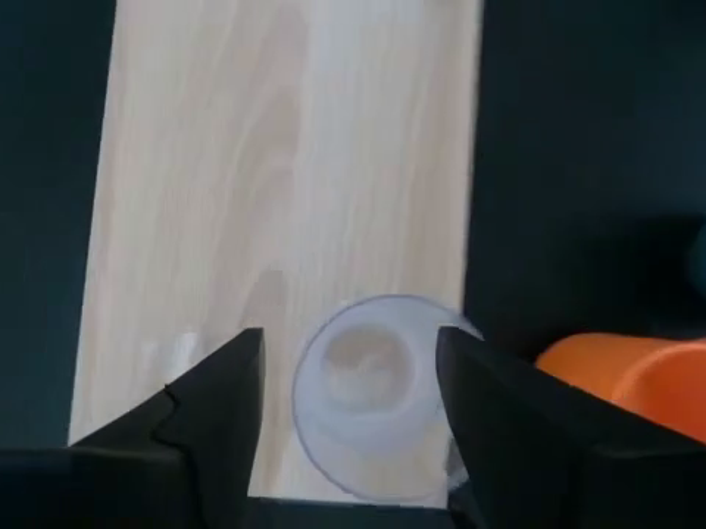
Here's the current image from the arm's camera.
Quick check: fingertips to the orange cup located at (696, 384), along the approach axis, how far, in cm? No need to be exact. 11 centimetres.
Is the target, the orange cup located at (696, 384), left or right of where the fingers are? Right, no doubt.
